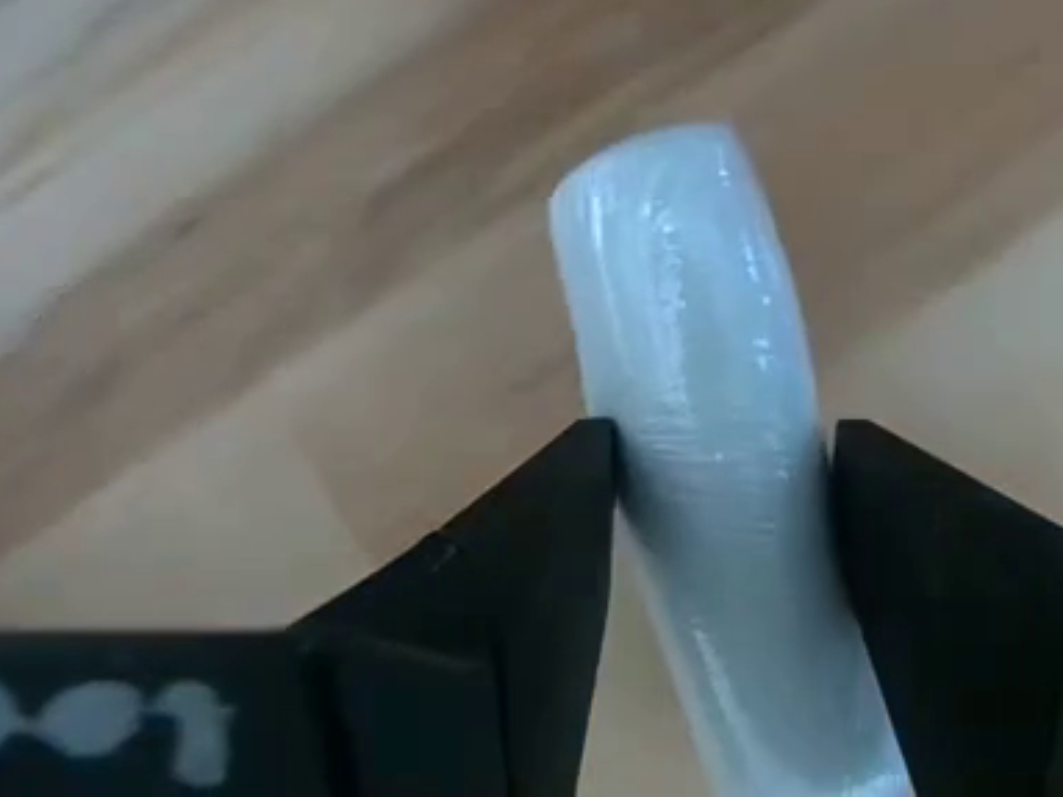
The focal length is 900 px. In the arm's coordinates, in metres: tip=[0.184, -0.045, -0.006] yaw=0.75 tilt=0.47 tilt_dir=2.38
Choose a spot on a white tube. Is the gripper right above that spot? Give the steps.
White tube: pixel (692, 312)
Going straight down, the gripper lands at: (731, 461)
Error right in the picture ≈ -0.005 m
Error up in the picture ≈ 0.018 m
Picture right, in the arm's axes = (cos(yaw), sin(yaw)) = (cos(0.75), sin(0.75)) = (0.732, 0.682)
Picture up, in the arm's axes = (-sin(yaw), cos(yaw)) = (-0.682, 0.732)
Move = error right × picture right + error up × picture up = -0.005 × (0.732, 0.682) + 0.018 × (-0.682, 0.732) = (-0.016, 0.010) m
Target = tip + move = (0.184, -0.045) + (-0.016, 0.010) = (0.168, -0.035) m
Length of the move = √((-0.016)² + 0.010²) = 0.019 m
Lined up (within 0.02 m)? 0.019 < 0.02, so yes
